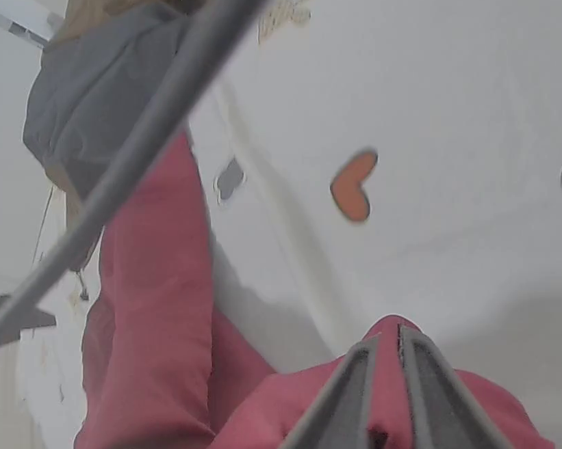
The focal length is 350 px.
Is it the spot at pixel (213,207) or the spot at pixel (462,50) that's closer to the camera?
Answer:
spot at pixel (462,50)
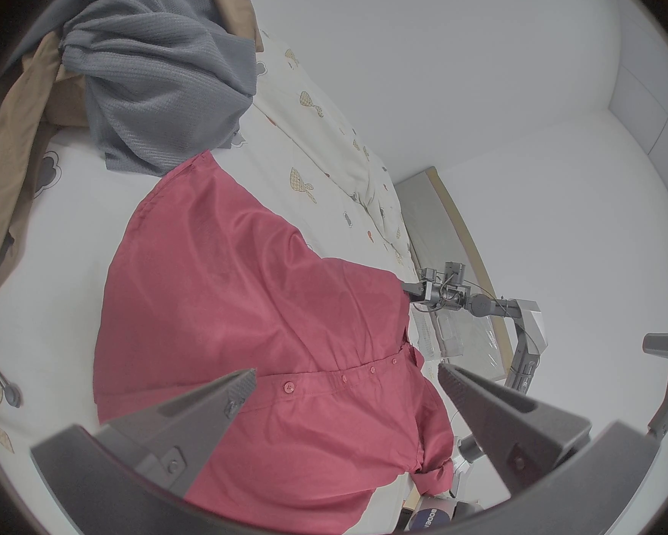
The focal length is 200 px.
Is it the spot at pixel (453,195) or the spot at pixel (340,165) that's closer to the camera?
Answer:
spot at pixel (340,165)
